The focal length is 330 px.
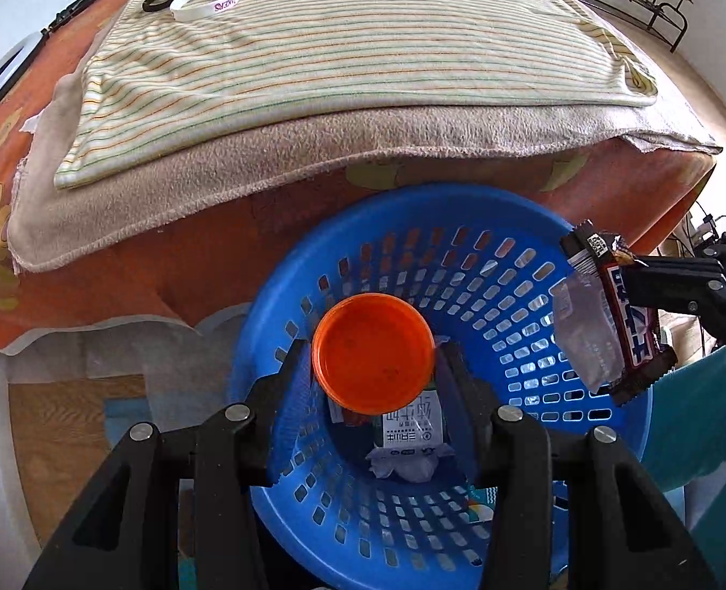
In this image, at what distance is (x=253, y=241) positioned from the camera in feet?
0.622

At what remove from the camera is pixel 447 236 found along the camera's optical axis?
229mm

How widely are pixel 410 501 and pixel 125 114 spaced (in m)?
0.380

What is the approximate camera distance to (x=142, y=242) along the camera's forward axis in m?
0.154

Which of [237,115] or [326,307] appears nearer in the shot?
[237,115]

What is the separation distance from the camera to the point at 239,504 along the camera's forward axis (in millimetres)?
51

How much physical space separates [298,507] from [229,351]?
0.289 meters

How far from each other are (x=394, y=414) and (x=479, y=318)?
0.134 m

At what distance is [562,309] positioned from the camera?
139mm

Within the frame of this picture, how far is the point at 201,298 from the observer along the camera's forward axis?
0.237 metres

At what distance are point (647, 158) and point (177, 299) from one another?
403mm

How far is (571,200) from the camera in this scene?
229 mm

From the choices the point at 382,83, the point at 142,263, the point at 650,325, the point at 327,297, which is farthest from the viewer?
the point at 327,297

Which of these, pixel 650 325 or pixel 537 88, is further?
pixel 537 88

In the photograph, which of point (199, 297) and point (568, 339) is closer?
point (568, 339)

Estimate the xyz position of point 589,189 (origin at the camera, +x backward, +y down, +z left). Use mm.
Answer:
(-220, -84, -189)

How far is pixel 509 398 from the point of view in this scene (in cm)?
32.8

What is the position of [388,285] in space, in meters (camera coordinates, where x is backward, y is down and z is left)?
(-0.294, -0.009, -0.022)

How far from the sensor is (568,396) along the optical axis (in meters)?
0.229

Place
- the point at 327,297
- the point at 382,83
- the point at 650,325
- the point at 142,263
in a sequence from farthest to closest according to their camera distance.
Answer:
the point at 327,297 > the point at 142,263 > the point at 382,83 > the point at 650,325

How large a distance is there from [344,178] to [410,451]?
290 mm

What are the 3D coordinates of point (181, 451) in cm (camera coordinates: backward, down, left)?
(-6.9, 4.1, 4.6)

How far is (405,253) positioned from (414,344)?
0.420 feet
